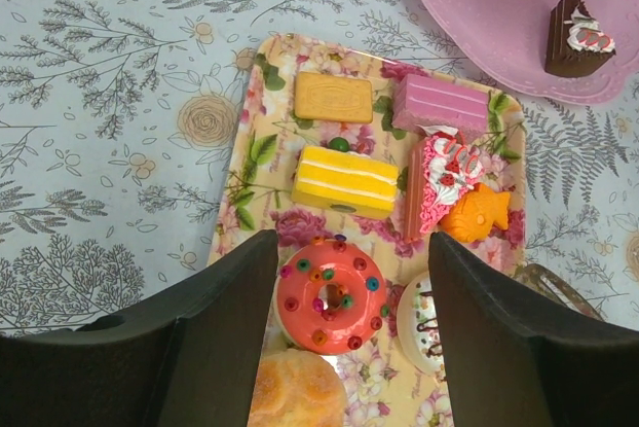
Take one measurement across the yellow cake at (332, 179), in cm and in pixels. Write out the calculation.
Actual size ≈ 6.6 cm
Edges: (295, 172), (396, 193)
Size in the image = √((396 − 295)² + (193 − 172)²) = 103 px
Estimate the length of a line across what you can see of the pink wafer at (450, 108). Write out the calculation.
Actual size ≈ 6.9 cm
Edges: (393, 99), (487, 114)
Size in the image = √((487 − 393)² + (114 − 99)²) = 95 px
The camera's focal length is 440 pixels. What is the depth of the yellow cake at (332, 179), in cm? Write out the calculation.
Distance = focal length × actual size ÷ size in the image = 440 × 6.6 ÷ 103 = 28.2 cm
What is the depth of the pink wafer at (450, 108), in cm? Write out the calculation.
Distance = focal length × actual size ÷ size in the image = 440 × 6.9 ÷ 95 = 32.0 cm
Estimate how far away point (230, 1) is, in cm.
32.9
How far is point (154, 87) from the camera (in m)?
0.296
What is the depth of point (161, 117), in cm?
29.2
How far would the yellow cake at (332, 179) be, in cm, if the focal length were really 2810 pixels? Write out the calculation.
Distance = focal length × actual size ÷ size in the image = 2810 × 6.6 ÷ 103 = 180.1 cm
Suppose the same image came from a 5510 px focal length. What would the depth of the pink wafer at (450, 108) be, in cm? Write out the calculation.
Distance = focal length × actual size ÷ size in the image = 5510 × 6.9 ÷ 95 = 400.2 cm
